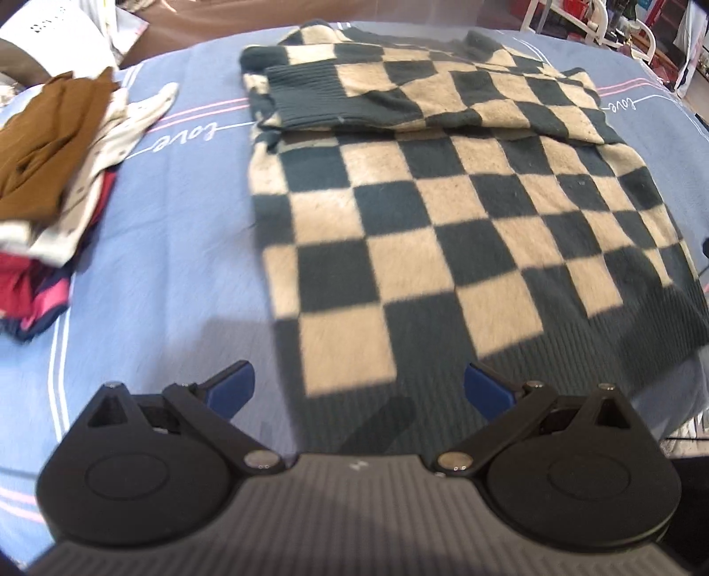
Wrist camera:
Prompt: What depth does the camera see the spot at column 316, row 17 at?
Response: Approx. 79.7 centimetres.

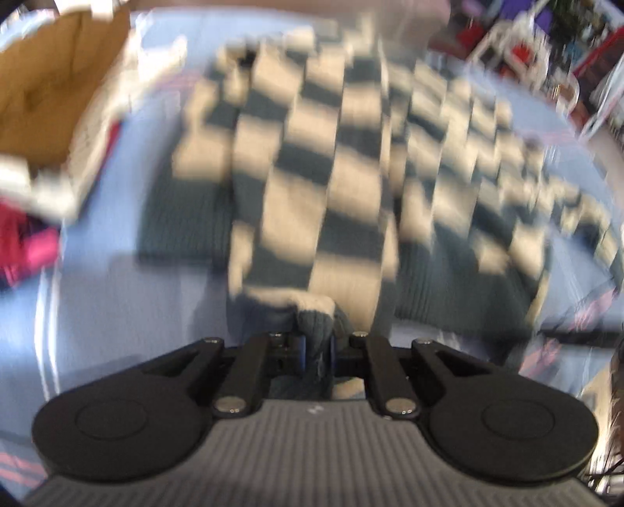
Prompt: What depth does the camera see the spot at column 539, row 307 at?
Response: Approx. 22.8 centimetres.

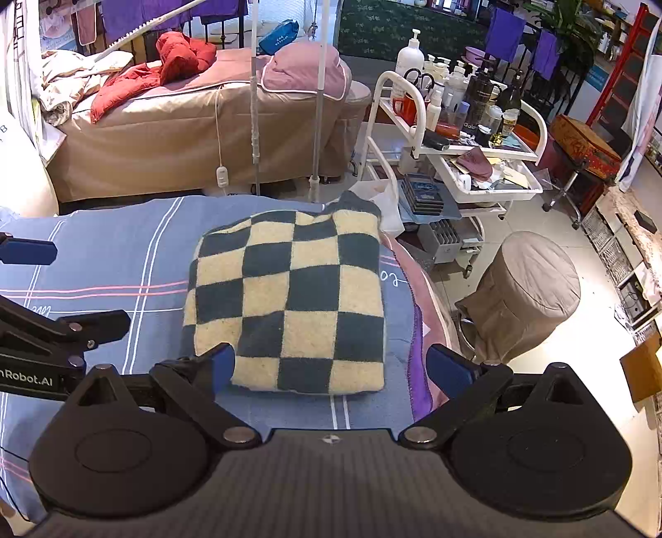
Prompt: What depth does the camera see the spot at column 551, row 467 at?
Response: Approx. 3.6 centimetres.

